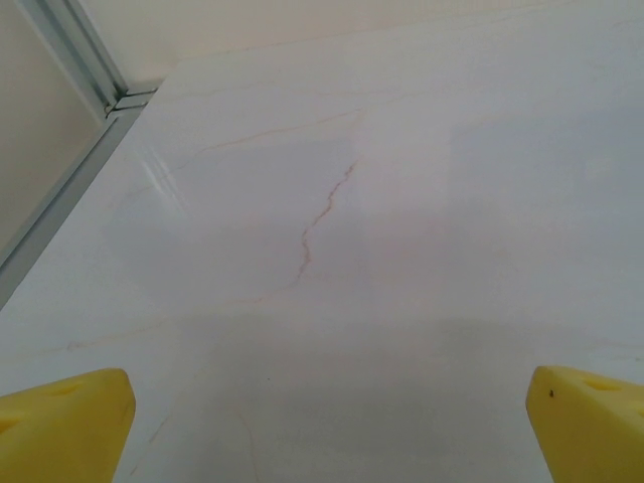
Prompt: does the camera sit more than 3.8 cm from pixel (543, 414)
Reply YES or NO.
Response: YES

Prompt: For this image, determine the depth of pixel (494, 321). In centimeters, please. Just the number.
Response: 17.1

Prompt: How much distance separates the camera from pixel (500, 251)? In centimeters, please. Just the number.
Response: 19.5

